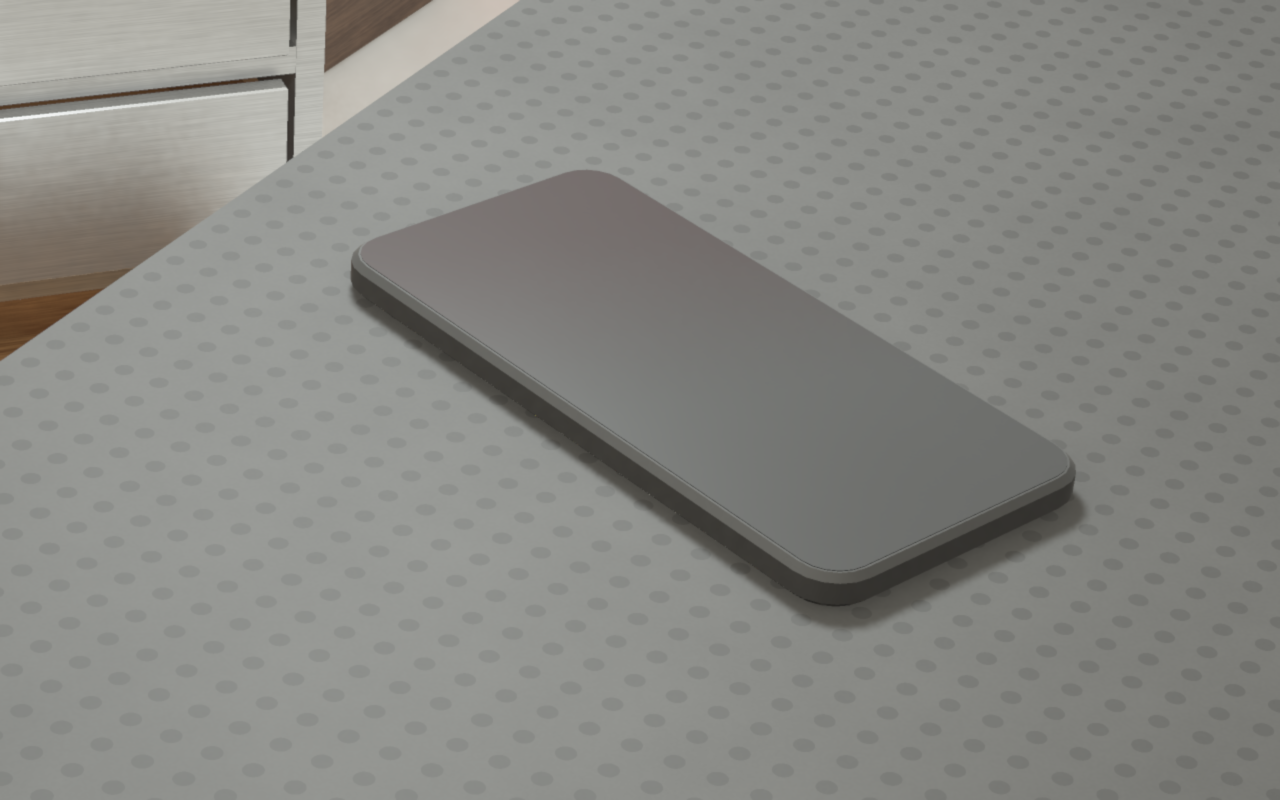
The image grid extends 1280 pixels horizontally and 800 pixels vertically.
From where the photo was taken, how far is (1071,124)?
84.3 centimetres

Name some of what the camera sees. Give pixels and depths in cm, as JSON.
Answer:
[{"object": "phone", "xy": [716, 384], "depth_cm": 70.9}]

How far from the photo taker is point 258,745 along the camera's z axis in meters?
0.608

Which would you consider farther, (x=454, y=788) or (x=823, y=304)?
(x=823, y=304)

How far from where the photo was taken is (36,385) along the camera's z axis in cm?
70.4

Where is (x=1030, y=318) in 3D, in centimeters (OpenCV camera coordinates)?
(8.7, -1.8, 75.9)

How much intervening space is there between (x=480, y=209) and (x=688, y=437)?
3.98 inches

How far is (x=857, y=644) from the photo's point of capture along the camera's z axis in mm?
648

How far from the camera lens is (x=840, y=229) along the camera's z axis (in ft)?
2.584

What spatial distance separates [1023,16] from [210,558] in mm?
329

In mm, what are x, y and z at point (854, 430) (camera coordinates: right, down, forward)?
(44, 6, 698)

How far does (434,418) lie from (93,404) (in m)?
0.070

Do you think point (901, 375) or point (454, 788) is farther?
point (901, 375)

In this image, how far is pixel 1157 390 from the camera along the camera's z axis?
0.737m

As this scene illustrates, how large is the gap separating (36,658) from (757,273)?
201mm

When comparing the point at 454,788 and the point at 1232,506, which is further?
the point at 1232,506

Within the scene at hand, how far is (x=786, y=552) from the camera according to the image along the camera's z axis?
0.659 m

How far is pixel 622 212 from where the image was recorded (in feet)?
2.524
